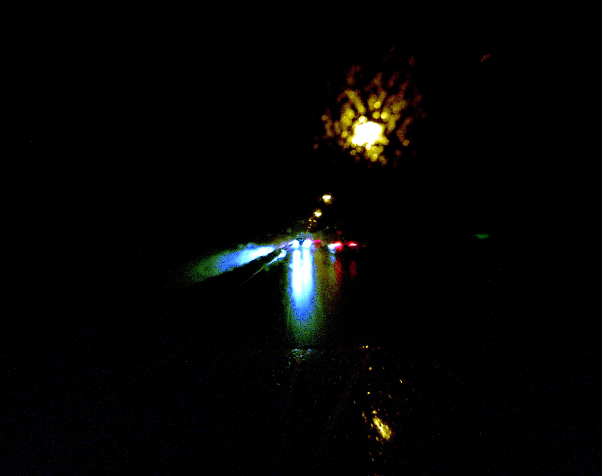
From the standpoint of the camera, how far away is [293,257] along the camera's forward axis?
18597 mm

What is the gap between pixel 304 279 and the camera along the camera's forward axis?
8510mm

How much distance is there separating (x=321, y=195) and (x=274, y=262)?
684 centimetres

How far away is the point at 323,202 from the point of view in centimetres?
2091

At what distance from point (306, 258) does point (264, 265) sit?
5090 mm

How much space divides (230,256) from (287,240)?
3626 cm

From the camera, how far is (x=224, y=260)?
906cm

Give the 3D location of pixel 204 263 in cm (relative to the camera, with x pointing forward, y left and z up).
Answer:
(738, 341, -80)

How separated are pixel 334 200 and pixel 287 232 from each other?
93.3 feet

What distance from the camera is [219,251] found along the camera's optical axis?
8.80 meters

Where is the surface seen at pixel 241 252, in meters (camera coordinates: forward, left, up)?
(11.48, 3.29, -0.68)

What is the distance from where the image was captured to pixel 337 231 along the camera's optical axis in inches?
1709

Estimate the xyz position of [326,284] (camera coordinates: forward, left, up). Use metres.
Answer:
(7.58, -0.87, -1.57)

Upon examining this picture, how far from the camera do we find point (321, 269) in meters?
11.0

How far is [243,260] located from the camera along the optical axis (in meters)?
11.8

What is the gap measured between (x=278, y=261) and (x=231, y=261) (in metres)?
6.08

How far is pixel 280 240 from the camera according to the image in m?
31.9
